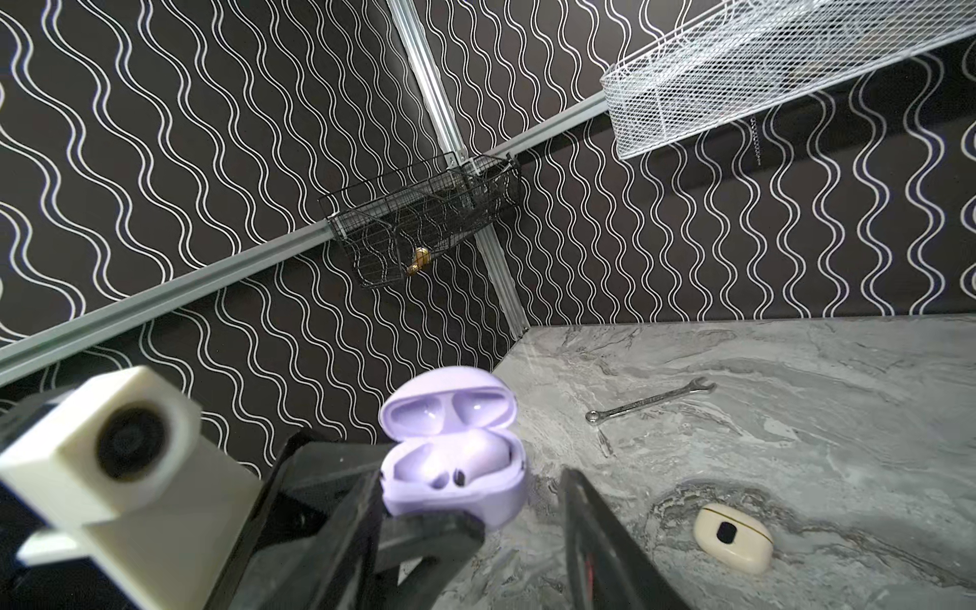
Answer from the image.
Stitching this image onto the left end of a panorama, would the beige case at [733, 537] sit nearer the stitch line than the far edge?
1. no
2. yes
2
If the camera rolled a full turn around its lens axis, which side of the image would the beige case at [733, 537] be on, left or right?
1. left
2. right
2
